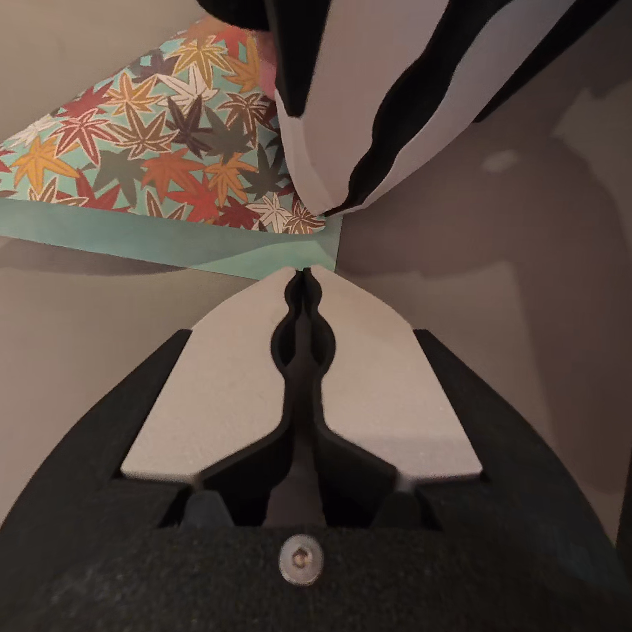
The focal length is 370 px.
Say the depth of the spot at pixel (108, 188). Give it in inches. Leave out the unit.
4.5
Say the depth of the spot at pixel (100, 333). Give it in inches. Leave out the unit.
5.5
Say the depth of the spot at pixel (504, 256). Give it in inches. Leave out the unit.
6.0
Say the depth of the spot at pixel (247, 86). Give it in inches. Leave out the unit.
4.9
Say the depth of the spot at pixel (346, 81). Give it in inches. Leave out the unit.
3.3
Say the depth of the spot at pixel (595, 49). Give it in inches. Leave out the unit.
6.4
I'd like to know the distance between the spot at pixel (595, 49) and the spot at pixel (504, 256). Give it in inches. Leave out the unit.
4.2
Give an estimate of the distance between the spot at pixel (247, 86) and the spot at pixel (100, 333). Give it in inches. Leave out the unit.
4.1
